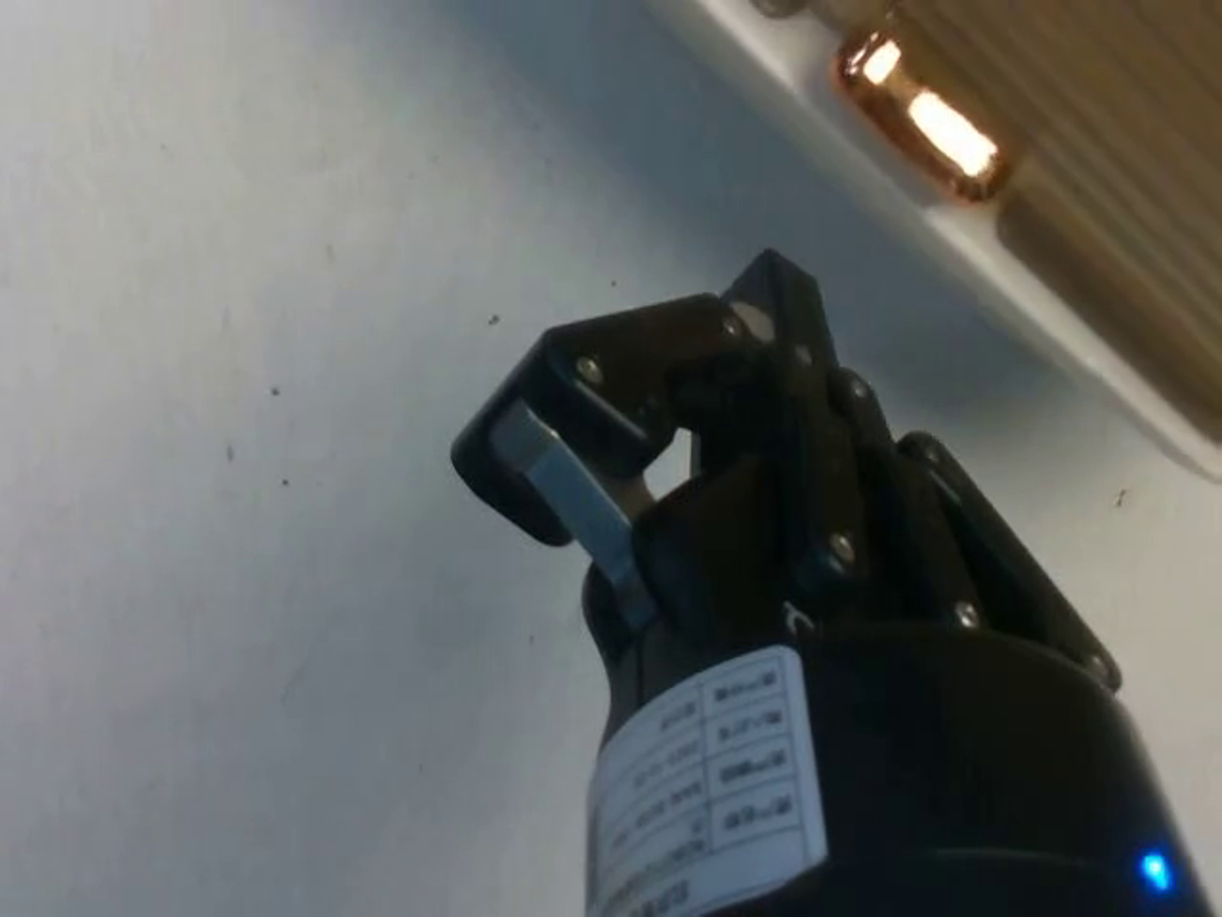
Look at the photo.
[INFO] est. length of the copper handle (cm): 5
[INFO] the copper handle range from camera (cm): 24
